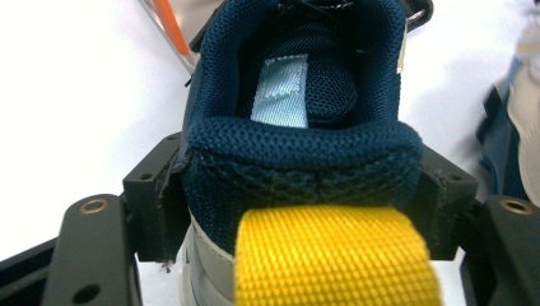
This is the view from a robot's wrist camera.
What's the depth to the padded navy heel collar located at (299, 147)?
Approximately 6 cm.
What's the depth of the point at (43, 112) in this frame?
22 cm, roughly.
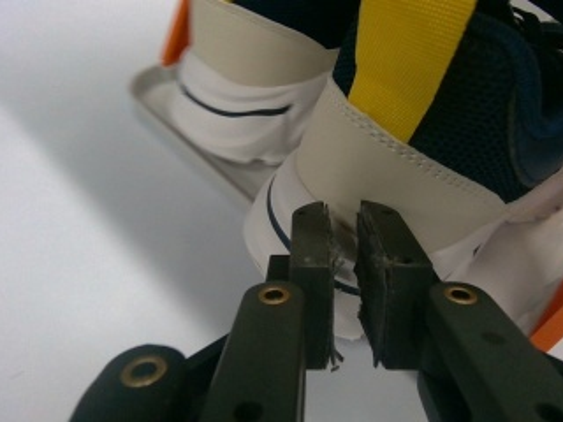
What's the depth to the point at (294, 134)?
Approximately 19 cm.
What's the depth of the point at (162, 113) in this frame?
22 cm, roughly.
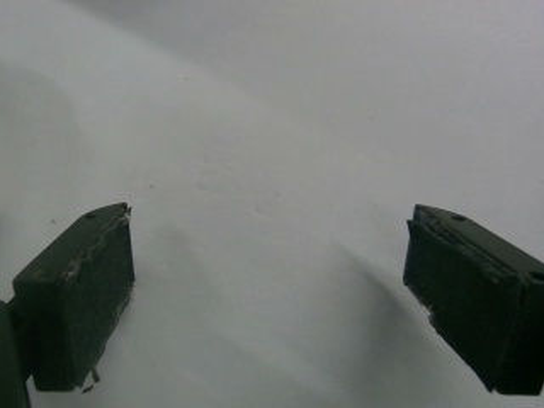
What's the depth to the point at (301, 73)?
Approximately 16 cm.
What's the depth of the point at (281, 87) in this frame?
15 cm, roughly.
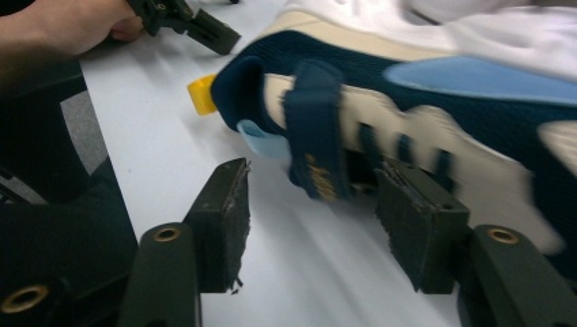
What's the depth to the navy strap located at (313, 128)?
Approximately 13 cm.
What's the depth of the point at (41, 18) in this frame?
24 cm, roughly.
